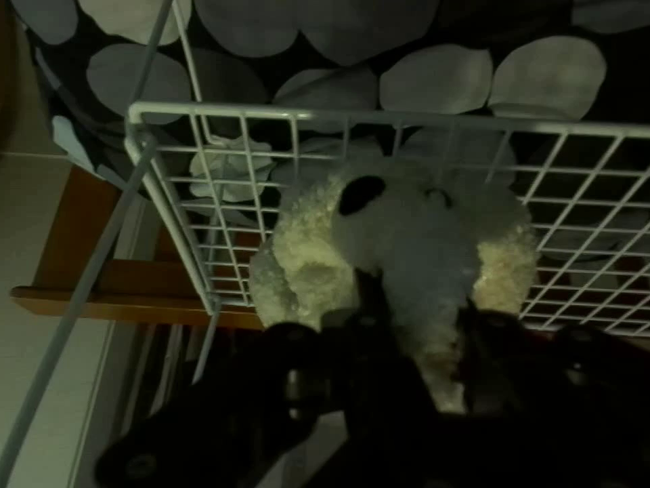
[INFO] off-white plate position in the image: off-white plate not visible
